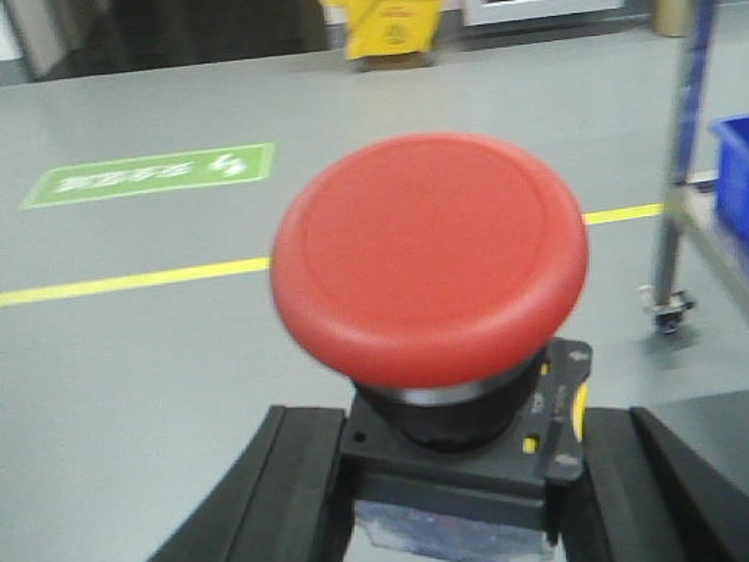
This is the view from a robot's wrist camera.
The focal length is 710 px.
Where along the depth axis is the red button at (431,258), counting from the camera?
Roughly 97 mm
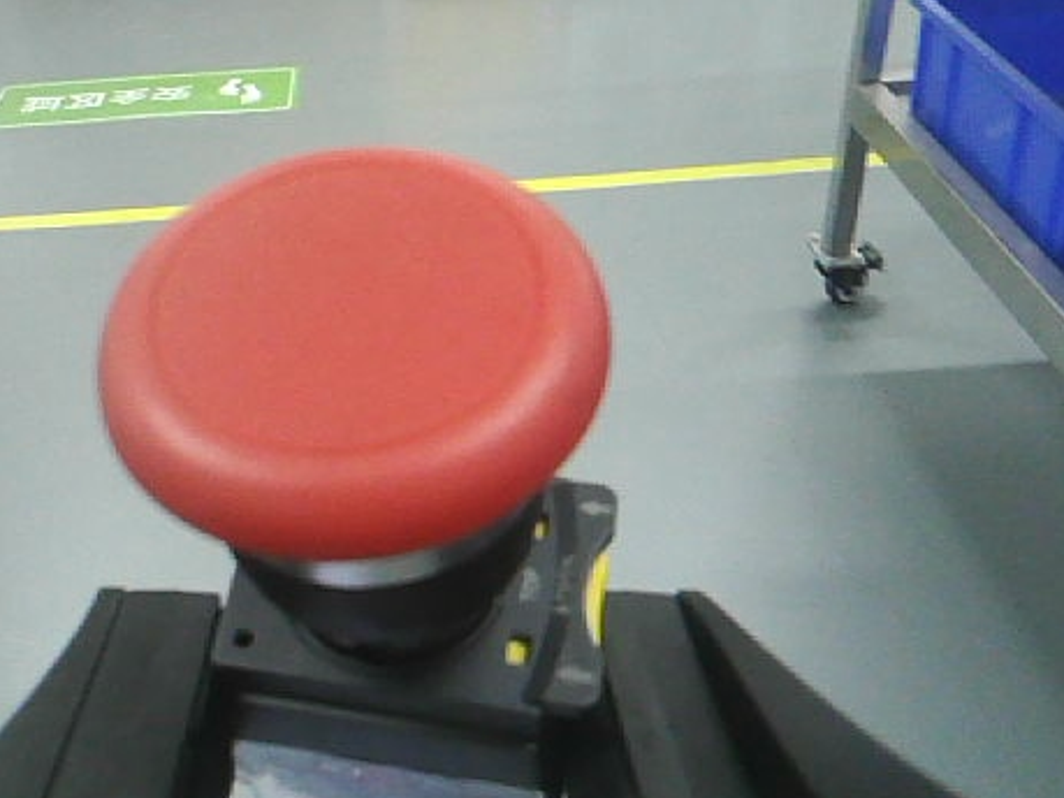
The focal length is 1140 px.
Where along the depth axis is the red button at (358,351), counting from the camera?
Roughly 88 mm
